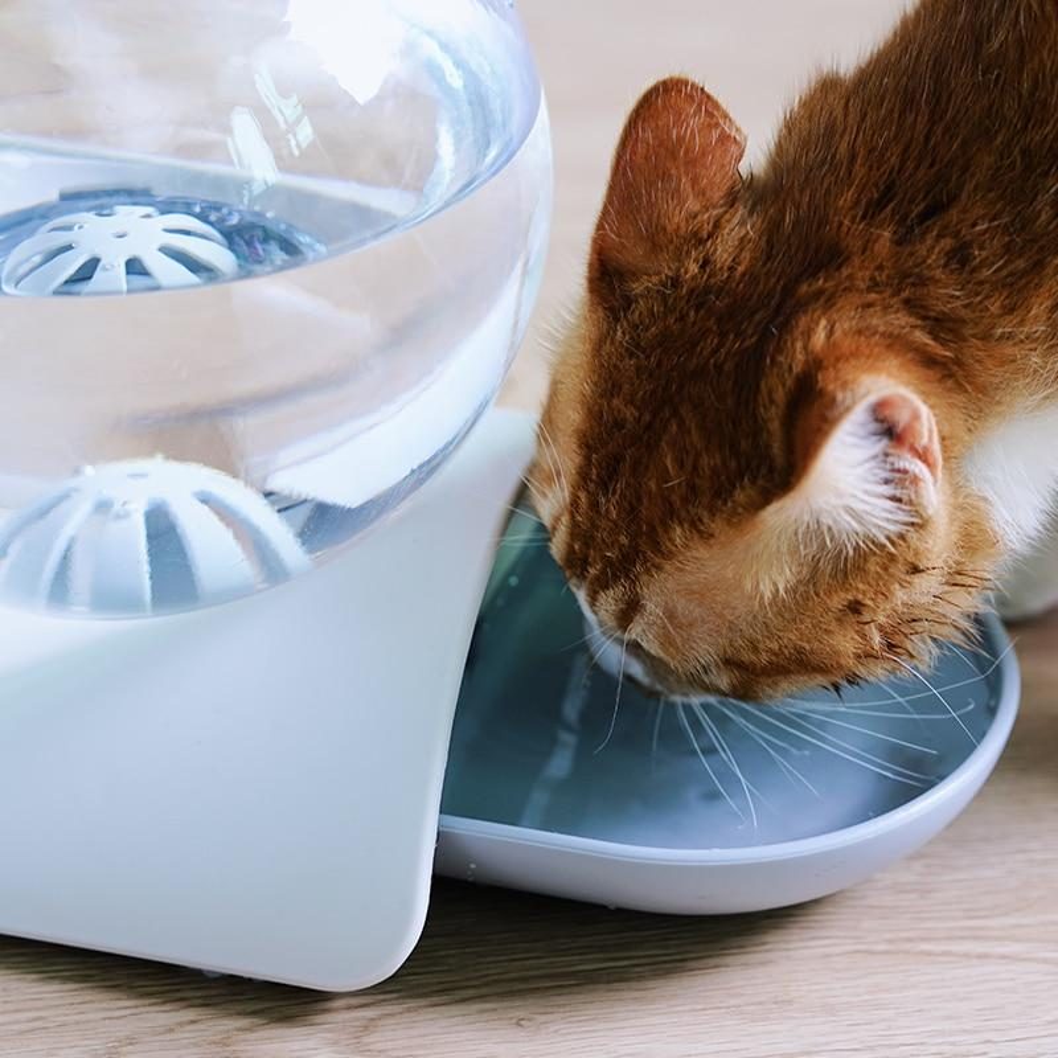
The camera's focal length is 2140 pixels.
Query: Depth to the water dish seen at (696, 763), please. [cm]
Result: 50.6
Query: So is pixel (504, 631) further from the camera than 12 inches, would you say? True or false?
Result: True.
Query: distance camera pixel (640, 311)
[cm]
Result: 47.0
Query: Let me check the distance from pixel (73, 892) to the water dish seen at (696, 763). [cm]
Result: 14.7
